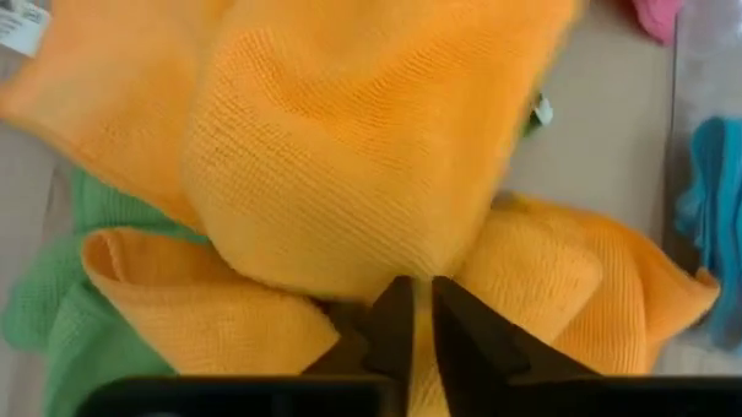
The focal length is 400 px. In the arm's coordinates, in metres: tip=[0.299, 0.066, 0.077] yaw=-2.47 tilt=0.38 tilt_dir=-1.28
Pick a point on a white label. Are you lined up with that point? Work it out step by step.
White label: at (20, 22)
Where the gripper would land: (383, 259)
Offset right in the image ≈ -0.159 m
Offset up in the image ≈ 0.104 m
Image right, in the arm's axes = (cos(yaw), sin(yaw)) = (cos(-2.47), sin(-2.47)) = (-0.783, -0.622)
Image up, in the arm's axes = (-sin(yaw), cos(yaw)) = (0.622, -0.783)
Move = offset right × image right + offset up × image up = -0.159 × (-0.783, -0.622) + 0.104 × (0.622, -0.783) = (0.189, 0.017) m
New position = tip + move = (0.299, 0.066) + (0.189, 0.017) = (0.488, 0.083) m
Length of the move = √(0.189² + 0.017²) = 0.190 m
Lined up (within 0.02 m)? 0.190 ≥ 0.02, so no
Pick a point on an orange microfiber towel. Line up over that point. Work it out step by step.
Orange microfiber towel: at (577, 277)
Where the gripper would land: (383, 259)
Offset right in the image ≈ 0.056 m
Offset up in the image ≈ 0.000 m
Image right, in the arm's axes = (cos(yaw), sin(yaw)) = (cos(-2.47), sin(-2.47)) = (-0.783, -0.622)
Image up, in the arm's axes = (-sin(yaw), cos(yaw)) = (0.622, -0.783)
Move = offset right × image right + offset up × image up = 0.056 × (-0.783, -0.622) + 0.000 × (0.622, -0.783) = (-0.044, -0.035) m
New position = tip + move = (0.299, 0.066) + (-0.044, -0.035) = (0.255, 0.031) m
Length of the move = √((-0.044)² + (-0.035)²) = 0.056 m
Already lined up (within 0.02 m)? 0.056 ≥ 0.02, so no
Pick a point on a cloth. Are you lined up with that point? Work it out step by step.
Cloth: at (729, 210)
Where the gripper would land: (383, 259)
Offset right in the image ≈ 0.169 m
Offset up in the image ≈ 0.025 m
Image right, in the arm's axes = (cos(yaw), sin(yaw)) = (cos(-2.47), sin(-2.47)) = (-0.783, -0.622)
Image up, in the arm's axes = (-sin(yaw), cos(yaw)) = (0.622, -0.783)
Move = offset right × image right + offset up × image up = 0.169 × (-0.783, -0.622) + 0.025 × (0.622, -0.783) = (-0.117, -0.125) m
New position = tip + move = (0.299, 0.066) + (-0.117, -0.125) = (0.182, -0.059) m
Length of the move = √((-0.117)² + (-0.125)²) = 0.171 m
Lined up (within 0.02 m)? 0.171 ≥ 0.02, so no
